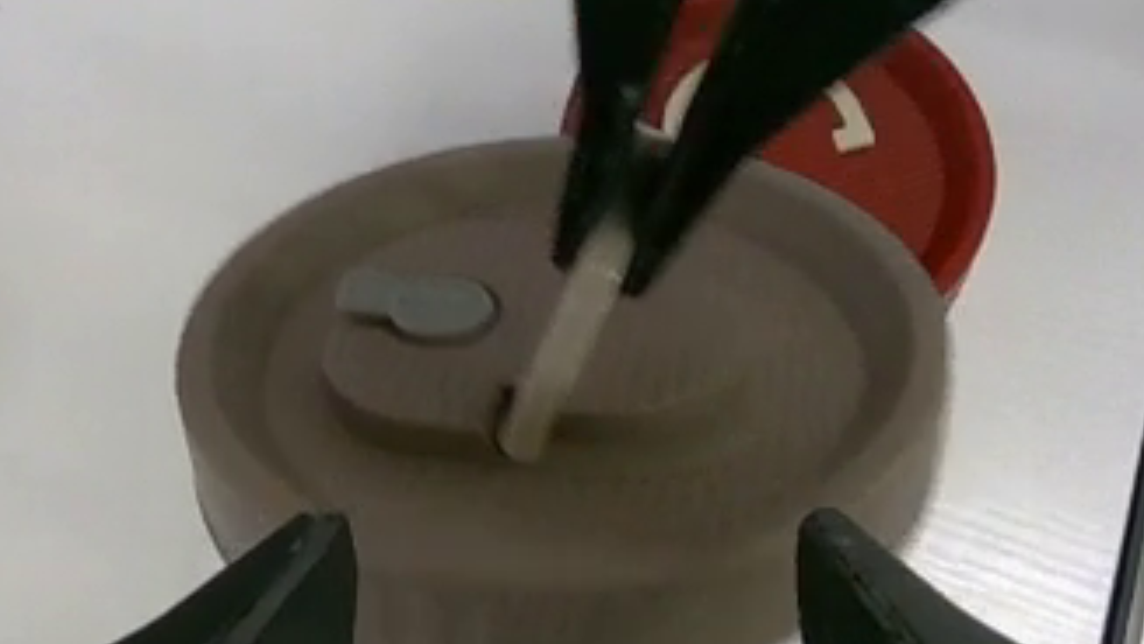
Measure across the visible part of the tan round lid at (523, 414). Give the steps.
Physical size: about 10.6 cm
Edge pixels: (183, 414), (942, 414)
Size in the image = 942 - 183 = 759 px
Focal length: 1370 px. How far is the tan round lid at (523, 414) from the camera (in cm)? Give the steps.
Distance from the camera = focal length * physical size / size in the image = 1370 * 10.6 / 759 = 19.1 cm
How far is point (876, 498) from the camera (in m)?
0.172
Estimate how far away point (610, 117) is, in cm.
15.5
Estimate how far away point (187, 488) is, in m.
0.385
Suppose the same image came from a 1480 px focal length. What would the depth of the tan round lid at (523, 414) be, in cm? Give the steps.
Distance from the camera = focal length * physical size / size in the image = 1480 * 10.6 / 759 = 20.7 cm
